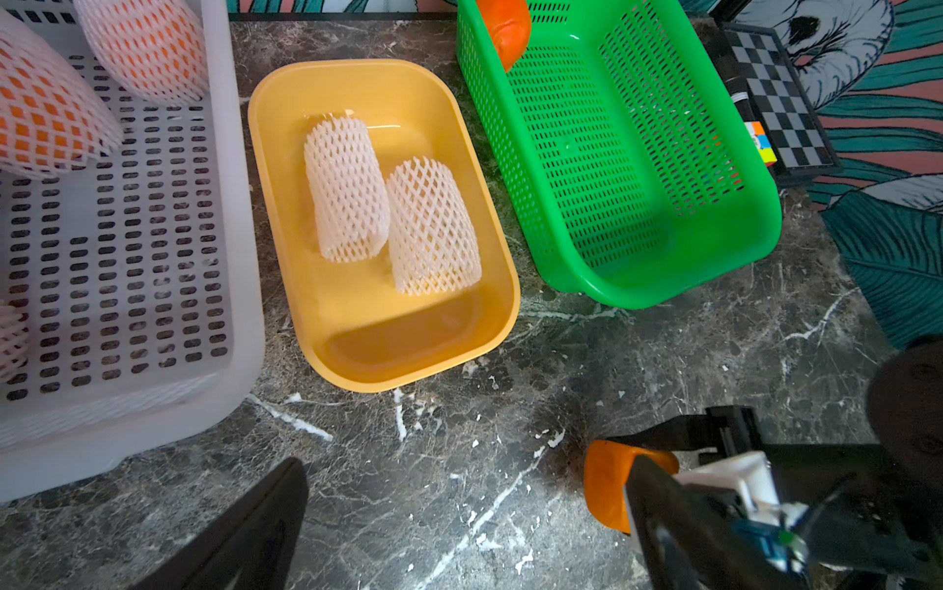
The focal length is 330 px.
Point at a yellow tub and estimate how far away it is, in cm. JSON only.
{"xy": [378, 339], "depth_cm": 28.2}
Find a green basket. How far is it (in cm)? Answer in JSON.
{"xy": [643, 189], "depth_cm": 41.4}
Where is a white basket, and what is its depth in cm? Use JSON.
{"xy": [129, 275], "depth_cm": 24.8}
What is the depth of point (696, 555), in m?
0.068
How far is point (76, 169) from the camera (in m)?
0.252
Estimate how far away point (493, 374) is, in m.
0.306
